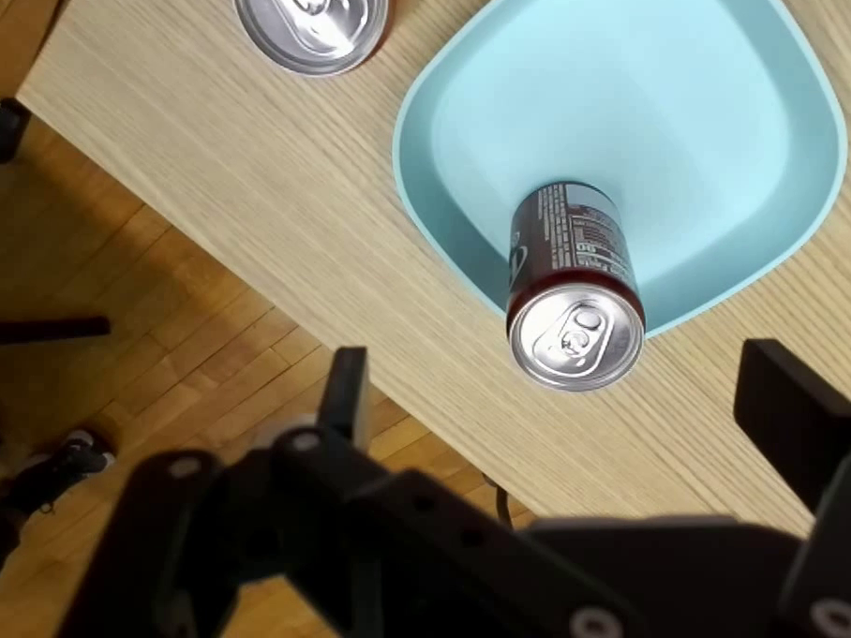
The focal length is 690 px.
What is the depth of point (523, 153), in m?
0.346
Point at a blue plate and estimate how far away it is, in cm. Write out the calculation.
Location: (643, 85)
Endpoints: (452, 268), (789, 15)
Apparent size = sqrt((789 - 452)**2 + (268 - 15)**2) = 421 px
Actual size ~ 18.1 cm
Distance = focal length * actual size / apparent size = 690 * 18.1 / 421 = 29.7 cm
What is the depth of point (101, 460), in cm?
149.6
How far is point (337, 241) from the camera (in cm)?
38.6
